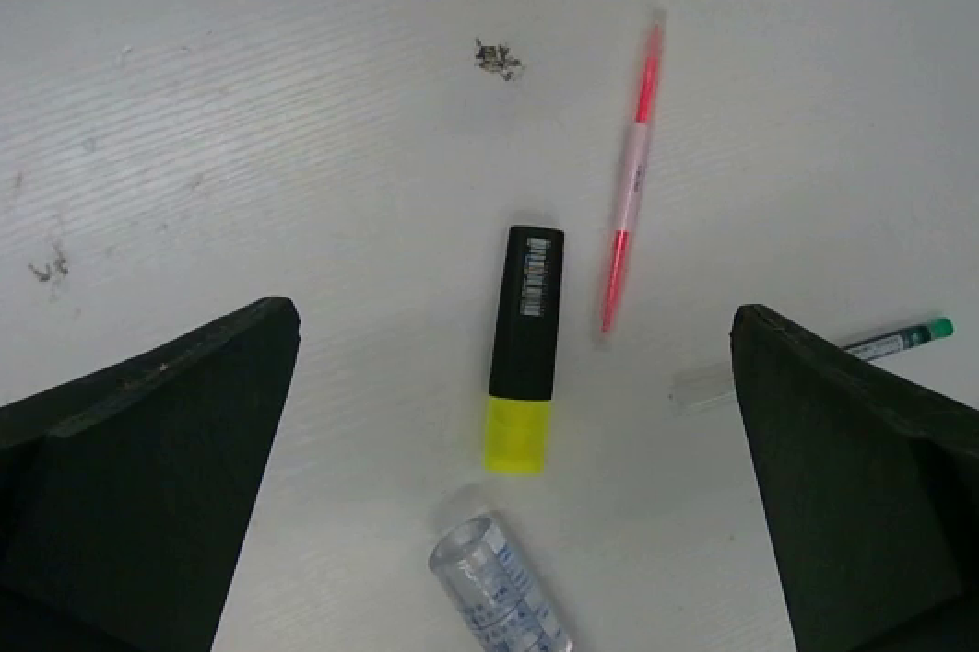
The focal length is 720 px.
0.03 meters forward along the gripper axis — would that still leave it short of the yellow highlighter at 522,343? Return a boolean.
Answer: true
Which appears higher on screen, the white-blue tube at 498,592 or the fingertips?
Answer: the fingertips
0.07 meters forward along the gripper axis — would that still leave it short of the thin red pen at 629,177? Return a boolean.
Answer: true
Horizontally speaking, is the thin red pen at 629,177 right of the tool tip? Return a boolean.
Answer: true
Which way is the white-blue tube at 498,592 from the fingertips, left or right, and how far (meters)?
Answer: left by 0.010 meters
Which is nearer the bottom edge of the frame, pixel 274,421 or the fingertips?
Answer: pixel 274,421
